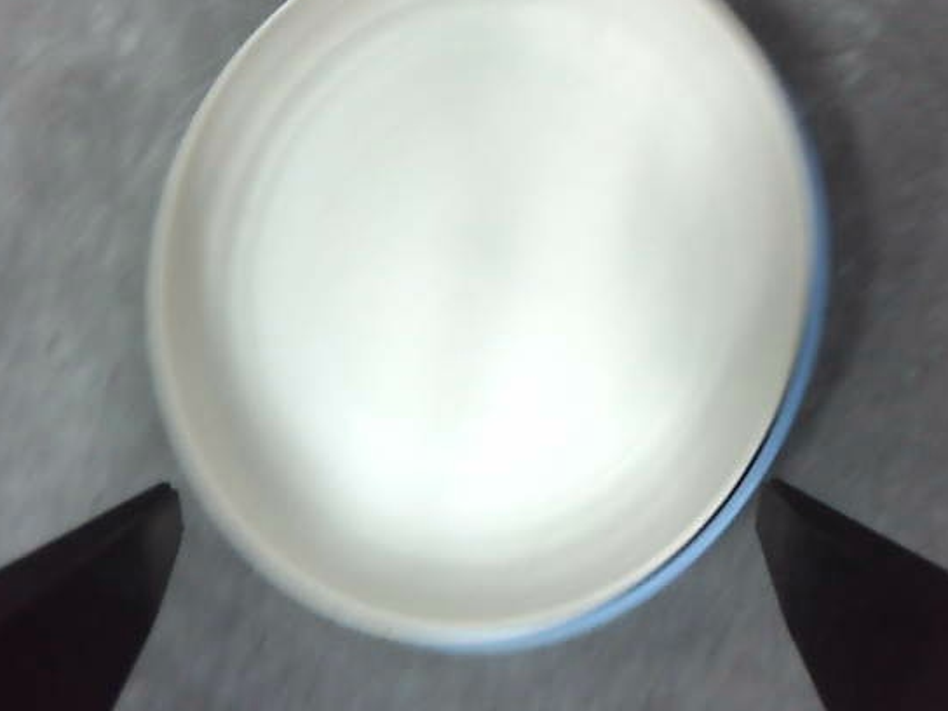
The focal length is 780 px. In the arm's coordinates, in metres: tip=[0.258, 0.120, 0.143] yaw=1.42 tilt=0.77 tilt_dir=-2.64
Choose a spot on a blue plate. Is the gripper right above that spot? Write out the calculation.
Blue plate: at (769, 460)
Where the gripper would land: (661, 503)
Gap right in the image ≈ 0.028 m
Gap up in the image ≈ 0.011 m
Image right, in the arm's axes = (cos(yaw), sin(yaw)) = (cos(1.42), sin(1.42)) = (0.150, 0.989)
Image up, in the arm's axes = (-sin(yaw), cos(yaw)) = (-0.989, 0.150)
Move = gap right × image right + gap up × image up = 0.028 × (0.150, 0.989) + 0.011 × (-0.989, 0.150) = (-0.007, 0.029) m
Target = tip + move = (0.258, 0.120) + (-0.007, 0.029) = (0.251, 0.149) m
Length of the move = √((-0.007)² + 0.029²) = 0.030 m
Lined up (within 0.02 m)? 0.030 ≥ 0.02, so no
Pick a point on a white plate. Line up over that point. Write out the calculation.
White plate: at (481, 269)
Where the gripper would land: (661, 503)
Gap right in the image ≈ -0.058 m
Gap up in the image ≈ 0.073 m
Image right, in the arm's axes = (cos(yaw), sin(yaw)) = (cos(1.42), sin(1.42)) = (0.150, 0.989)
Image up, in the arm's axes = (-sin(yaw), cos(yaw)) = (-0.989, 0.150)
Move = gap right × image right + gap up × image up = -0.058 × (0.150, 0.989) + 0.073 × (-0.989, 0.150) = (-0.081, -0.046) m
Target = tip + move = (0.258, 0.120) + (-0.081, -0.046) = (0.177, 0.074) m
Length of the move = √((-0.081)² + (-0.046)²) = 0.093 m
Lined up before the move (within 0.02 m)? 0.093 ≥ 0.02, so no
